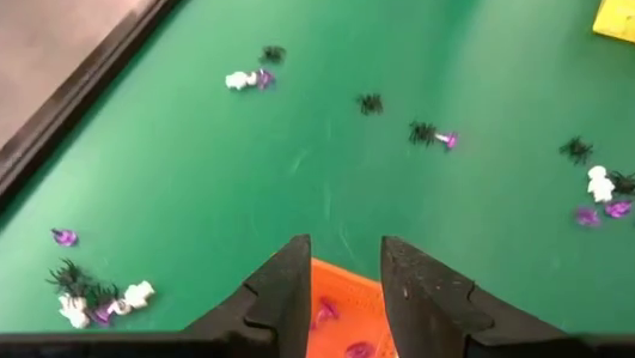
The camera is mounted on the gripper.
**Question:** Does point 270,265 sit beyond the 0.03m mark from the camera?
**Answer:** Yep

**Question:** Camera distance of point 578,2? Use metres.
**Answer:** The range from the camera to point 578,2 is 0.498m.

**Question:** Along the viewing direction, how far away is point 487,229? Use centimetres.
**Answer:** Relative to the camera, point 487,229 sits at a depth of 36.3cm.

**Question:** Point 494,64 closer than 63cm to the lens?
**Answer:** Yep

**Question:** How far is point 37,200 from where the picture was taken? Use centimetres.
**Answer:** In camera coordinates, point 37,200 has a depth of 40.8cm.

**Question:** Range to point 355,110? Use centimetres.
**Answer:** The camera is separated from point 355,110 by 43.9cm.

